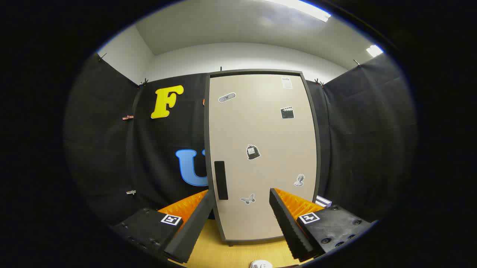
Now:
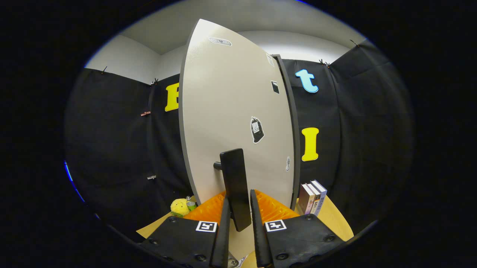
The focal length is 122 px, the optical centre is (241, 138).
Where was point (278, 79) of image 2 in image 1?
[301, 101]
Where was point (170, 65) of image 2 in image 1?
[163, 67]
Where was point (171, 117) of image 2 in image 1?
[157, 126]
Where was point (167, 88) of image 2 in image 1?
[157, 91]
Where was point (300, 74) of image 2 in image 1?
hidden
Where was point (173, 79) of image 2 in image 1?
[164, 82]
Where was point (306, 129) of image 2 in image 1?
hidden
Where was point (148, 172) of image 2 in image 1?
[127, 185]
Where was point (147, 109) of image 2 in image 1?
[130, 113]
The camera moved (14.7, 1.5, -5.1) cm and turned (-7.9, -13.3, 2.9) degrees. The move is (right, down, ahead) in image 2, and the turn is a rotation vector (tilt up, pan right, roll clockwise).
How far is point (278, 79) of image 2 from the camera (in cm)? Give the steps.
Same point in image 1: (301, 101)
Lens distortion: too large to triangulate
Estimated depth ≈ 32.4 cm
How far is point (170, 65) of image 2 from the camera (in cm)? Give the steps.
Same point in image 1: (163, 67)
Lens distortion: too large to triangulate
Estimated depth ≈ 91.6 cm
